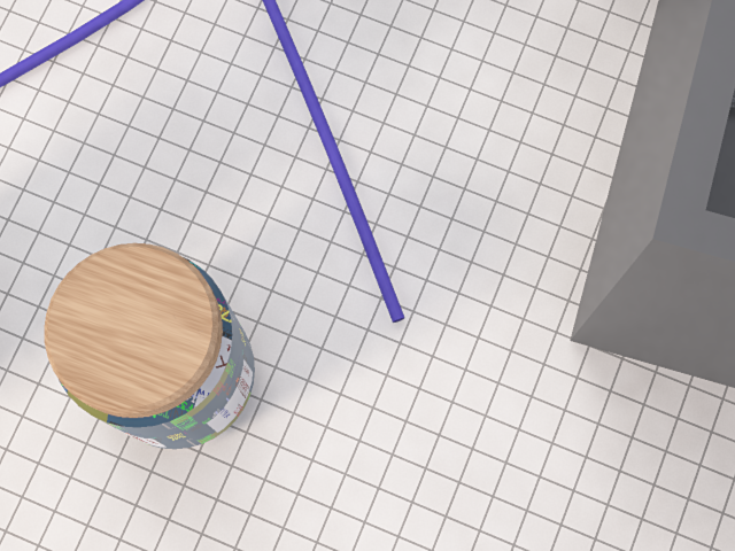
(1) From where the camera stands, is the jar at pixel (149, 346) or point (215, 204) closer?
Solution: the jar at pixel (149, 346)
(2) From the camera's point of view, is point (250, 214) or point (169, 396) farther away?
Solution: point (250, 214)
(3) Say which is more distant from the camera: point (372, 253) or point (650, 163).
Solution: point (372, 253)
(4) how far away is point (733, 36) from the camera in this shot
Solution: 15.2 inches
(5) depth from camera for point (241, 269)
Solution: 21.4 inches
